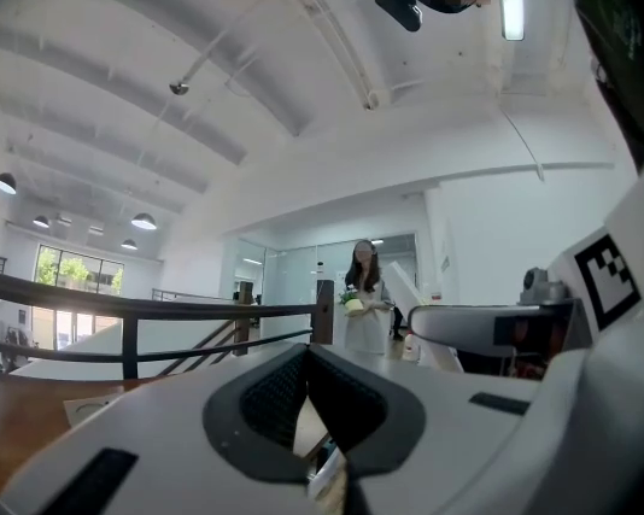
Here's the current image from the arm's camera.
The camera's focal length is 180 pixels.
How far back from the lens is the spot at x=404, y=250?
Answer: Roughly 3754 mm.
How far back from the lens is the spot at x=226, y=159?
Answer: Roughly 2865 mm.
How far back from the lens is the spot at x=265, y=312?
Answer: Roughly 1067 mm.
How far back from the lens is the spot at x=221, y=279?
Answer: Roughly 3204 mm.
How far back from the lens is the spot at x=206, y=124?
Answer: Roughly 2240 mm.
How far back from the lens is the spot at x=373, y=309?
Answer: Roughly 1459 mm.
